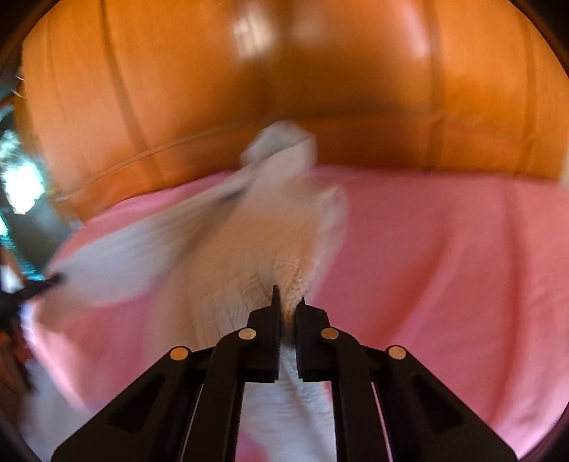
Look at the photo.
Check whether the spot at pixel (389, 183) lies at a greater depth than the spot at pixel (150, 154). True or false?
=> false
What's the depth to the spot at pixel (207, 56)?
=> around 32.6 cm
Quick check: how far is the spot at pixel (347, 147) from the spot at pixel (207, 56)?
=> around 37.3 cm
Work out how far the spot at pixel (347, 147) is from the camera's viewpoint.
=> around 44.5 cm
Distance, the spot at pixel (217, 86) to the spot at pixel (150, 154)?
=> around 28.7 cm
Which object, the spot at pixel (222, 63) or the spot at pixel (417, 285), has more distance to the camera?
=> the spot at pixel (222, 63)
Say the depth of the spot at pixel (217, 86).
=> around 38.1 cm
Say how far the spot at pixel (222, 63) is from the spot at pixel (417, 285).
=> around 51.8 cm
